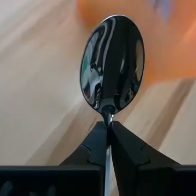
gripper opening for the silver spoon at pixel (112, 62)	3.9 cm
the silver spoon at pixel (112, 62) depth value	10.6 cm
